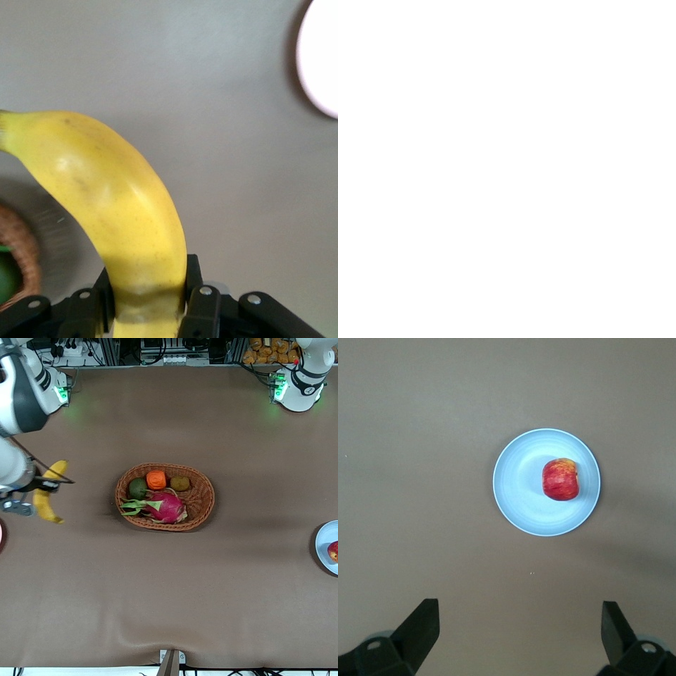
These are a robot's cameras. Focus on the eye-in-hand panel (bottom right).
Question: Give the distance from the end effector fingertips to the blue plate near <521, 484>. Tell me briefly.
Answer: 390mm from the fingertips.

